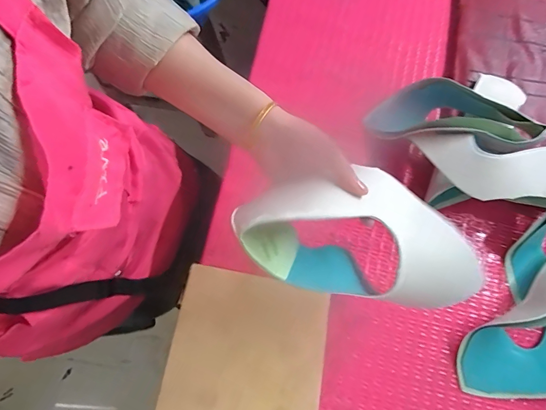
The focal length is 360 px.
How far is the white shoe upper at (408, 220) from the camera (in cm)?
35.0
